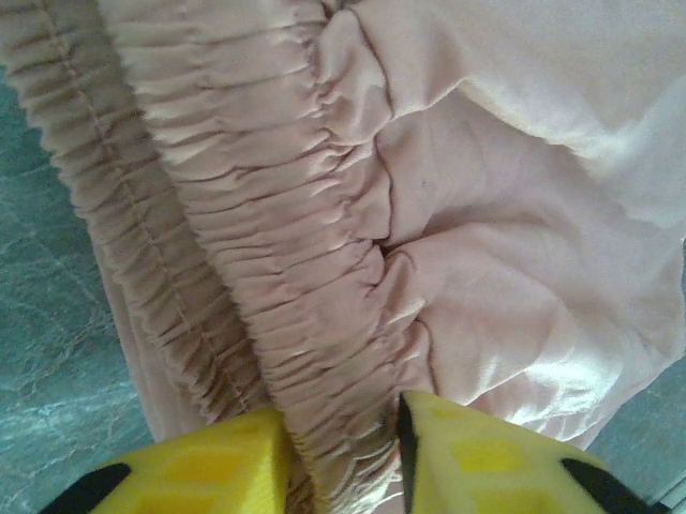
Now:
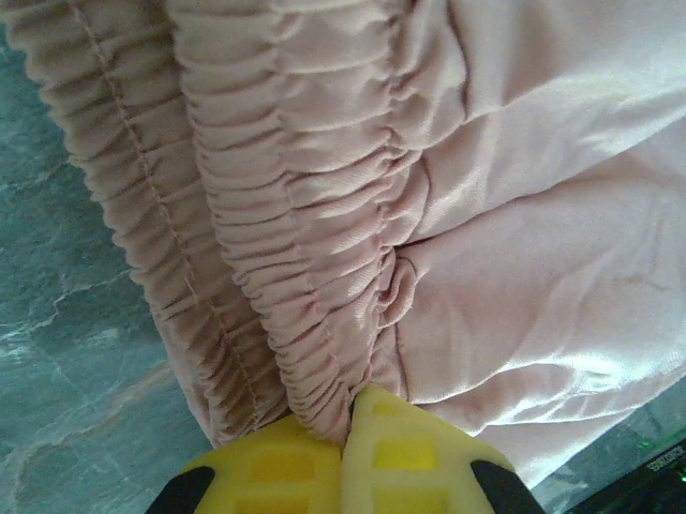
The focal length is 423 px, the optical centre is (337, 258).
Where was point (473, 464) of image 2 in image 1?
on the gripper
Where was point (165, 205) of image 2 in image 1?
moved
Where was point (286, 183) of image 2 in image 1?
moved
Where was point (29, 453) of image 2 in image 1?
out of view
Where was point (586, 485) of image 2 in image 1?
out of view
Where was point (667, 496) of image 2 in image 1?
out of view
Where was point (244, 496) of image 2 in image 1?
on the gripper
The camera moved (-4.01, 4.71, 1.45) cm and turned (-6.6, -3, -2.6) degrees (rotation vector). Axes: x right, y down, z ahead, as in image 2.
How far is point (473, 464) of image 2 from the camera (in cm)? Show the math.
Match in image 1: it moves with the camera, so can't triangulate
Depth by eye ≈ 6.2 cm
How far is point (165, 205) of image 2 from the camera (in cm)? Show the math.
Match in image 1: it moved, so can't triangulate
Depth by eye ≈ 8.2 cm
